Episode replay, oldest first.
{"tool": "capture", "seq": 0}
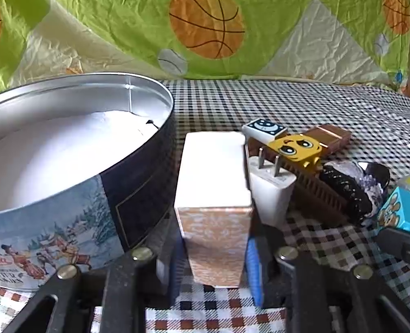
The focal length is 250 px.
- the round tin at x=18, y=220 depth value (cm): 9.0
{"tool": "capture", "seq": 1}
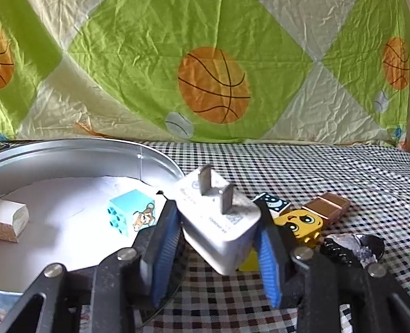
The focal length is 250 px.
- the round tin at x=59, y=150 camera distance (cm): 31.1
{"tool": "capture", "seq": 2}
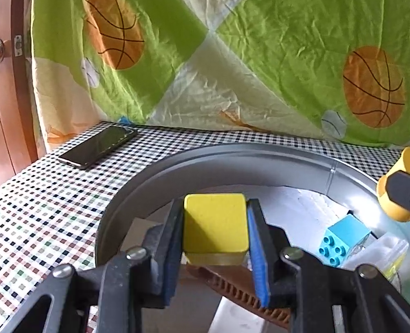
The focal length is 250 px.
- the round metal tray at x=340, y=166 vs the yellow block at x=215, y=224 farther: round metal tray
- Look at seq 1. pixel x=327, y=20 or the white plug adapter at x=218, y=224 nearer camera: white plug adapter at x=218, y=224
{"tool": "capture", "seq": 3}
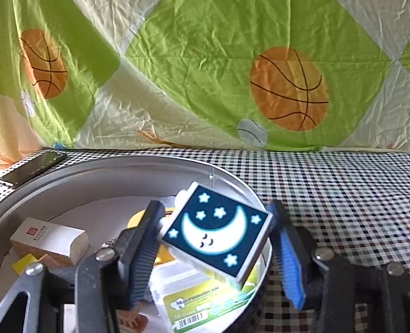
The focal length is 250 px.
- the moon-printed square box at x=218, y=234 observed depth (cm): 9.5
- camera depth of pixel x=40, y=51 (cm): 40.9
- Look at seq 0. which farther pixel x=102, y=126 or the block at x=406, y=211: pixel x=102, y=126
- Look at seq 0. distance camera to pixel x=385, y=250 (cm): 12.2
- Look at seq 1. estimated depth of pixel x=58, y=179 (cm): 31.9
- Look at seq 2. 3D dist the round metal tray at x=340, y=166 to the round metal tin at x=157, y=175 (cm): 20.3
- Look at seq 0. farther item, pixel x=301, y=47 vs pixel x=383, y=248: pixel x=301, y=47
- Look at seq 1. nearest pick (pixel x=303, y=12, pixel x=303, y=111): pixel x=303, y=12
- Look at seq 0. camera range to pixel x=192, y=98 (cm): 41.8
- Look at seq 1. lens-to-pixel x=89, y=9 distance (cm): 37.6
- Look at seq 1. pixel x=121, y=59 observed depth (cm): 43.4
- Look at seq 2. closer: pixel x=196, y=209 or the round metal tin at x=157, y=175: pixel x=196, y=209
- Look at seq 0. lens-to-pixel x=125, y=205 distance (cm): 13.5
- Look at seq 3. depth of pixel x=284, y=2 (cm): 35.0
